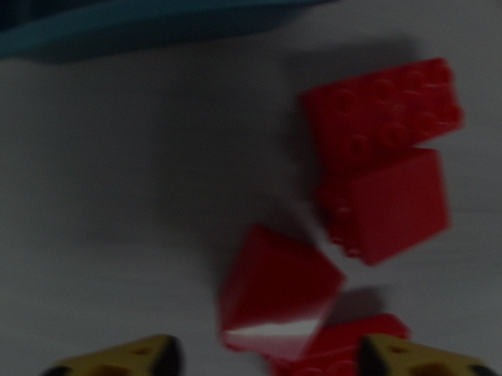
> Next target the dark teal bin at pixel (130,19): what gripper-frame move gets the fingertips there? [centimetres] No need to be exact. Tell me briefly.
3 cm left, 9 cm up and 0 cm forward to get there.
